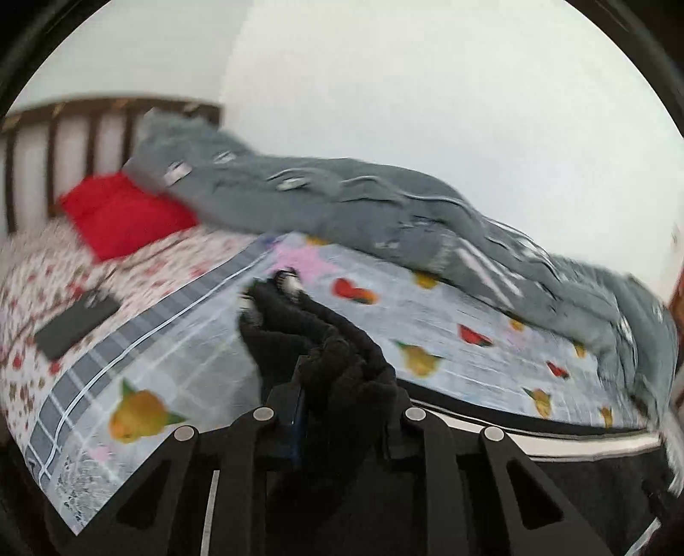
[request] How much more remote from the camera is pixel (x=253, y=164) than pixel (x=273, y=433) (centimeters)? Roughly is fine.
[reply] 48 cm
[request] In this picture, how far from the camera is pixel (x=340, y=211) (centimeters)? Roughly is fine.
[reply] 57 cm
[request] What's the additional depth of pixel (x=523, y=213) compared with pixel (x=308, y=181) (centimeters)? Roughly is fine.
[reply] 12 cm
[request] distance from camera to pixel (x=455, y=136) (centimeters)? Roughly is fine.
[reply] 64 cm
